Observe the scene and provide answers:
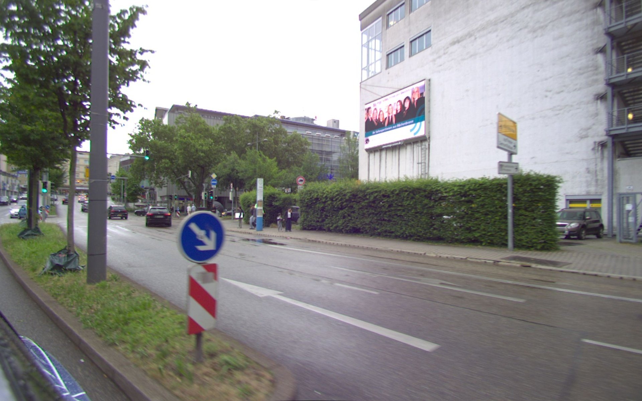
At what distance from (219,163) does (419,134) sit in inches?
1164

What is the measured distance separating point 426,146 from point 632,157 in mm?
15085

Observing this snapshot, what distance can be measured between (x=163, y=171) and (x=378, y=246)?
43720 mm

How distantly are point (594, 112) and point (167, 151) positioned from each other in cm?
4973

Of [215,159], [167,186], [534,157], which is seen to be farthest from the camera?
[167,186]

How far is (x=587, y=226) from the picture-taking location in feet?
57.0

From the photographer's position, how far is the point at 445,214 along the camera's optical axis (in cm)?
1443

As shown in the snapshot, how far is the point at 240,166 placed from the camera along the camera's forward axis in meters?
39.6

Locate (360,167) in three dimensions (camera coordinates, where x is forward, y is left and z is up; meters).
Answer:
(41.70, -5.62, 3.89)

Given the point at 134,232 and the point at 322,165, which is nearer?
the point at 134,232

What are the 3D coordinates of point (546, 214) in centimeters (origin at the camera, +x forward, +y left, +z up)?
(1179, -814, -51)

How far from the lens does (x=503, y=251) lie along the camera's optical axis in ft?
41.2

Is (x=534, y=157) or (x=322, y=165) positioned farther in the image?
(x=322, y=165)

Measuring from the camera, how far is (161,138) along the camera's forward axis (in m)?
54.3

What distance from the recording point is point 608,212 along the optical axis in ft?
66.4

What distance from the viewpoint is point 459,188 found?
13859mm

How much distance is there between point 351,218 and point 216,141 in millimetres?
40566

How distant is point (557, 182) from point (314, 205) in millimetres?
12440

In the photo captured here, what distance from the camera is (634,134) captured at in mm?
19098

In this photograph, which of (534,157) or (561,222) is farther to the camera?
(534,157)

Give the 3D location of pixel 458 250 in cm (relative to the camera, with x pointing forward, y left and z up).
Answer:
(1301, -557, -193)

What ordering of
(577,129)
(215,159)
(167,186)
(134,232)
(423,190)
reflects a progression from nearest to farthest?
1. (423,190)
2. (134,232)
3. (577,129)
4. (215,159)
5. (167,186)

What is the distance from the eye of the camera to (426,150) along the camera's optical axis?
32576mm
